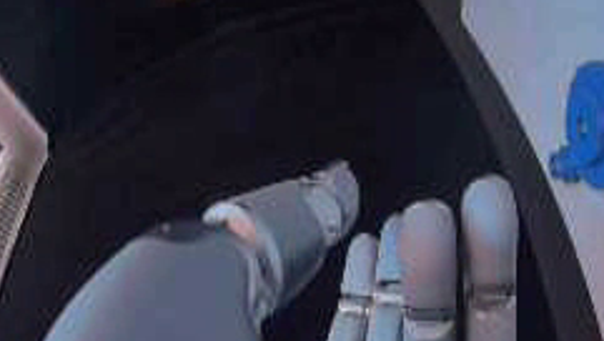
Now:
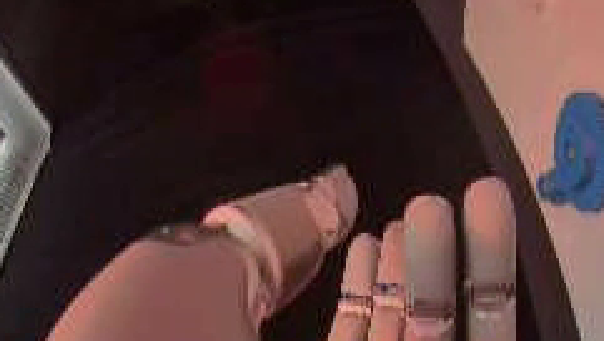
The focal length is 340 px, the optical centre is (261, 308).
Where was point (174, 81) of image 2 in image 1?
[169, 81]
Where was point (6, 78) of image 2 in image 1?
[1, 90]
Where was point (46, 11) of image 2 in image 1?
[38, 19]
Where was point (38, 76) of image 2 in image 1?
[34, 85]
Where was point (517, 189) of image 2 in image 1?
[524, 175]
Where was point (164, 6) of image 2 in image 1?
[156, 6]
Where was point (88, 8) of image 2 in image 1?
[81, 14]
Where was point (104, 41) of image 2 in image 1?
[97, 45]
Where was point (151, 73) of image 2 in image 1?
[146, 75]
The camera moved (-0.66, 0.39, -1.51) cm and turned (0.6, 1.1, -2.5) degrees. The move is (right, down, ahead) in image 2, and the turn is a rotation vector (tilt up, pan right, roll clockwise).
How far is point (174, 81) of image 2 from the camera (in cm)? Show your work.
Match in image 1: (169, 81)
Lens distortion: too large to triangulate
Depth by eye ~ 110.7 cm
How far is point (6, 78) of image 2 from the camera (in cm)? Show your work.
Match in image 1: (1, 90)
Lens distortion: too large to triangulate
Depth by eye ~ 126.8 cm
